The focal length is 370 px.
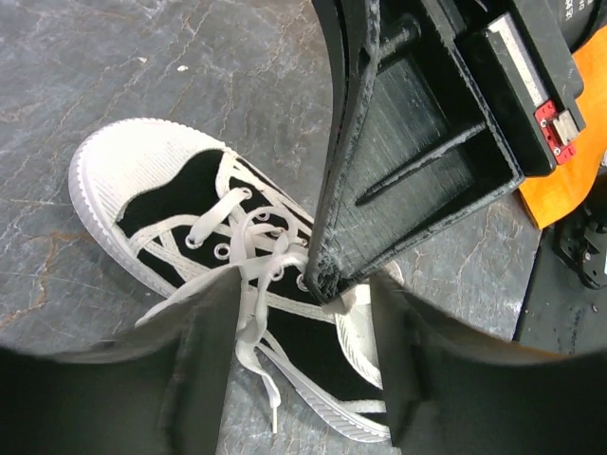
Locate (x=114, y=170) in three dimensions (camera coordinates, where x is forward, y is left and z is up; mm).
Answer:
(189, 100, 30)

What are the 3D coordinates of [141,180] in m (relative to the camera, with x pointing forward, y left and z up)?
(0.194, 0.088, 0.025)

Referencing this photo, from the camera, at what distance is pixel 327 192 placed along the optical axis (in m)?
0.130

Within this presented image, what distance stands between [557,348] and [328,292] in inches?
12.69

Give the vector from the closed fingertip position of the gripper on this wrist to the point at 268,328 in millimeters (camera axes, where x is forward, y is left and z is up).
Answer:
(28, 18, -29)

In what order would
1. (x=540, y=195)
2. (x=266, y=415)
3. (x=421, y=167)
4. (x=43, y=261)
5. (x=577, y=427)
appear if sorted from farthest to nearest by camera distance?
(x=540, y=195), (x=266, y=415), (x=43, y=261), (x=421, y=167), (x=577, y=427)

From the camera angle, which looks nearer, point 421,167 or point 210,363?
point 210,363

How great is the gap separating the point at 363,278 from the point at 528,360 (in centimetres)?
7.3

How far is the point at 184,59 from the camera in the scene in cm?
27.7

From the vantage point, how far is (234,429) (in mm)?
208

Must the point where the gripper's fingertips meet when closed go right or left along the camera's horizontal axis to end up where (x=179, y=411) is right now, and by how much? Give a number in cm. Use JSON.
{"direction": "left", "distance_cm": 2.6}

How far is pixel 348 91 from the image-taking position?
0.128 meters

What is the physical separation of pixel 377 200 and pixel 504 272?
0.910 ft

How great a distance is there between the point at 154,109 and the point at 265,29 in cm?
13.5

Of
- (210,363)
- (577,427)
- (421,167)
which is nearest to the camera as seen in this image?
(577,427)

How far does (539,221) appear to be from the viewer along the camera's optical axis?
0.386 metres

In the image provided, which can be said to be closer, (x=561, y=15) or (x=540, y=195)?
(x=561, y=15)

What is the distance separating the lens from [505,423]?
0.176 ft

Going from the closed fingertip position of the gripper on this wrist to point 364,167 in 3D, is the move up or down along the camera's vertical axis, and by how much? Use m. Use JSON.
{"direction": "up", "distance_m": 0.040}

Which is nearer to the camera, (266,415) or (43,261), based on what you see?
(43,261)

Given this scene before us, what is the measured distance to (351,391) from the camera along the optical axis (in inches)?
7.07

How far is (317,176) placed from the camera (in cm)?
29.3

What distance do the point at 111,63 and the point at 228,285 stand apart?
8.39 inches

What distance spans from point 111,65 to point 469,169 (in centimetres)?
24.2

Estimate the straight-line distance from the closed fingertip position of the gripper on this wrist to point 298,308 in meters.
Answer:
0.027

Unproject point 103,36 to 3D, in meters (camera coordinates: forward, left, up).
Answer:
(0.255, 0.142, 0.134)

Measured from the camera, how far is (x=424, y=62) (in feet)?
0.402
